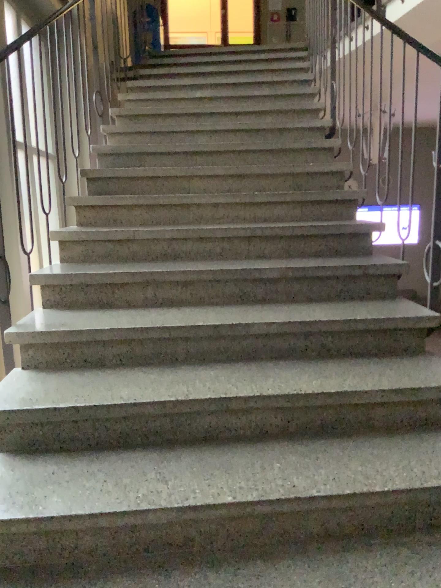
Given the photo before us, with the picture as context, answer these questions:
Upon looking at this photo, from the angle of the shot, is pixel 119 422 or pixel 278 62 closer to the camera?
pixel 119 422

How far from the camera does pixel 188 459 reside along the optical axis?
1442 mm

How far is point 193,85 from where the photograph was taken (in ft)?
13.8

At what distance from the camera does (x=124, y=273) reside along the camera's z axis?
2.10m

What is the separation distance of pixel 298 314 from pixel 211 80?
306 centimetres

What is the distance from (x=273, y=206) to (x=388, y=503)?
1.62 metres

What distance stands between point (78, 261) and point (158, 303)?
1.69 ft

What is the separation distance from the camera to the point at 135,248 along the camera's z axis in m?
2.38

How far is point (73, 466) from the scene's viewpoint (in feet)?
4.65

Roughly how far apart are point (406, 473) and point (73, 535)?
3.01 ft

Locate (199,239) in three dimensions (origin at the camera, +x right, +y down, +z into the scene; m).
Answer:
(-0.10, -0.24, 2.38)

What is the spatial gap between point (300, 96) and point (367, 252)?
6.91 feet

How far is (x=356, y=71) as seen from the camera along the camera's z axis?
2.78 metres

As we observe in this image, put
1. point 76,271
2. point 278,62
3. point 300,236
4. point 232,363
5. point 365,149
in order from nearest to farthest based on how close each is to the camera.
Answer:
1. point 232,363
2. point 76,271
3. point 300,236
4. point 365,149
5. point 278,62

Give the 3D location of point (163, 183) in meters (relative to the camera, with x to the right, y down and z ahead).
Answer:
(-0.33, -0.61, 2.85)

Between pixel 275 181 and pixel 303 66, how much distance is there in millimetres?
2013

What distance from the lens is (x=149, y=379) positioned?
1654 mm

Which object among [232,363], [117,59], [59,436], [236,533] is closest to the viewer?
[236,533]

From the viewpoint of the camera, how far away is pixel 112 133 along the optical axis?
3.47 m

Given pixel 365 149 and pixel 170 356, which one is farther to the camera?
pixel 365 149

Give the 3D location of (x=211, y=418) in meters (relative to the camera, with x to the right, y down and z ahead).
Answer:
(-0.03, 0.42, 1.55)

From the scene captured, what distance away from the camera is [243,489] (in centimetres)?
129

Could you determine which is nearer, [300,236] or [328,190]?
[300,236]
